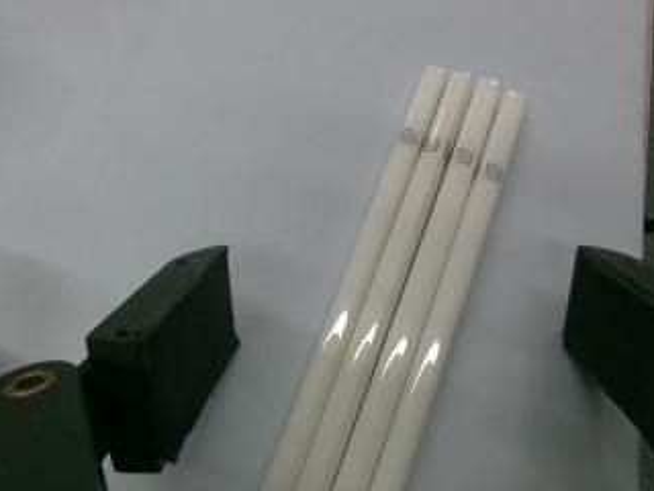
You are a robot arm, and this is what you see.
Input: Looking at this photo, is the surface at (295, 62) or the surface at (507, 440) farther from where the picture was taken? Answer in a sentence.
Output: The surface at (295, 62) lies farther out.
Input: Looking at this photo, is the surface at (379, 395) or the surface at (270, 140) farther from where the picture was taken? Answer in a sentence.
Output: The surface at (270, 140) lies farther out.
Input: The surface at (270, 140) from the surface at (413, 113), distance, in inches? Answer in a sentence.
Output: It comes to 1.7 inches.
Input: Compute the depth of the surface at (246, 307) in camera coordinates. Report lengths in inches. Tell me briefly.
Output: About 4.3 inches from the camera.
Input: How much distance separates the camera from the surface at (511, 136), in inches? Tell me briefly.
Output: Depth: 4.7 inches.
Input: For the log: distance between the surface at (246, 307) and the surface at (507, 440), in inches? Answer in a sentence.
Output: It's about 2.6 inches.
